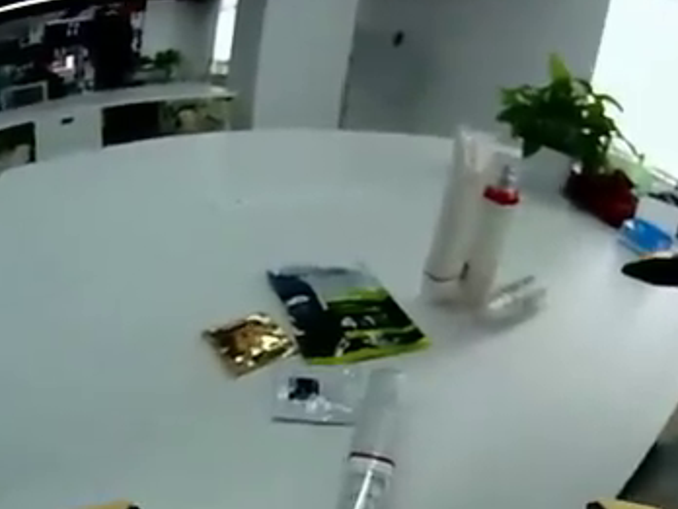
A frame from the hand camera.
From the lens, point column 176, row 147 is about 3.1 ft away.
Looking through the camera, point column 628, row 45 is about 5.7 ft away.
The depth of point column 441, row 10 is 8.9 ft.
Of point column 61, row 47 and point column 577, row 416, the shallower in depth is point column 577, row 416.
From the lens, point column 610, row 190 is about 3.1 ft away.
